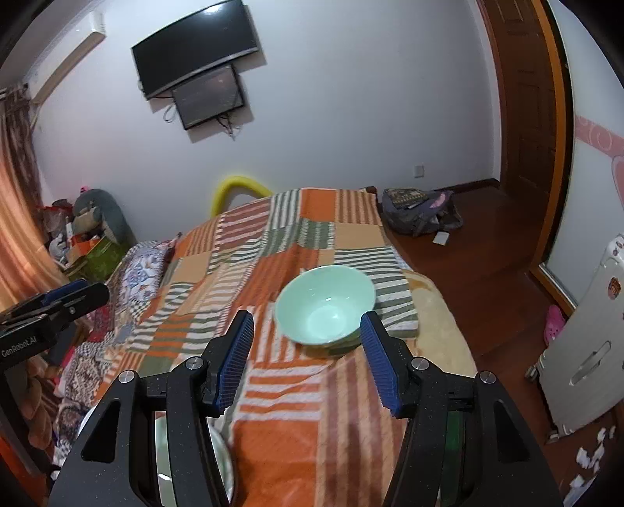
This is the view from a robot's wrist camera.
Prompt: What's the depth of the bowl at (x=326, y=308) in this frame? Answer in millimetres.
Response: 377 mm

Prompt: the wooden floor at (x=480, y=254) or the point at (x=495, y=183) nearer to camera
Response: the wooden floor at (x=480, y=254)

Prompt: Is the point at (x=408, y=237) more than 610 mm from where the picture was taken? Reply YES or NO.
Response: YES

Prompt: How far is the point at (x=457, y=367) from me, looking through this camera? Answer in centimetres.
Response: 25.6 cm

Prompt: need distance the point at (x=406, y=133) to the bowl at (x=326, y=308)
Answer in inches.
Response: 58.5 in

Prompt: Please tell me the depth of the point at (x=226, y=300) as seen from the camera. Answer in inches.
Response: 18.9 in

